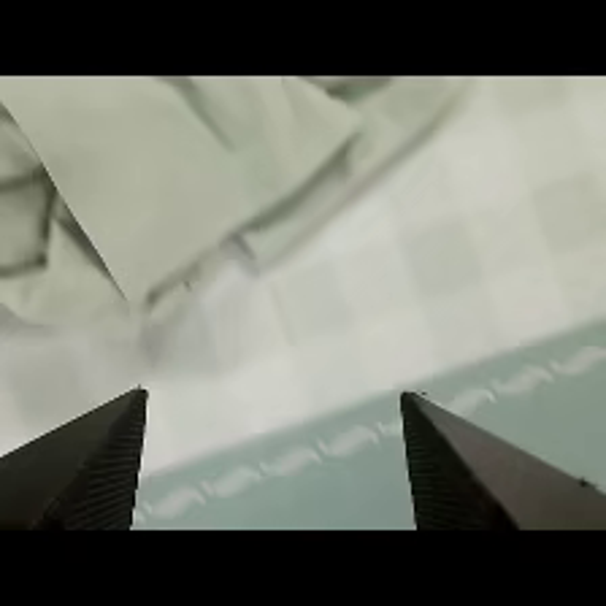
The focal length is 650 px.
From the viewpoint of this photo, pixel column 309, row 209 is 37.2 cm away.
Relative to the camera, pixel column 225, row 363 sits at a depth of 37.0 cm.
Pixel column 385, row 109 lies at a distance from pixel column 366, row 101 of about 1.2 cm.
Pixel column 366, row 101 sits 37.3 cm from the camera.
